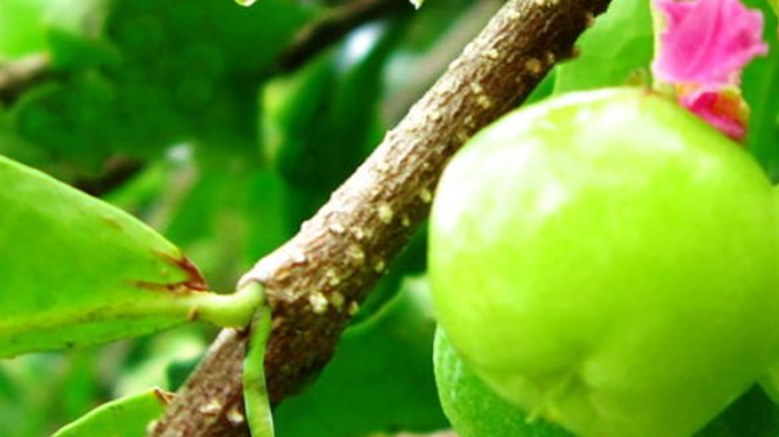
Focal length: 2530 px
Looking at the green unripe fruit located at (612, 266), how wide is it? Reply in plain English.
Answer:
The real width of the green unripe fruit located at (612, 266) is roughly 1.8 cm.
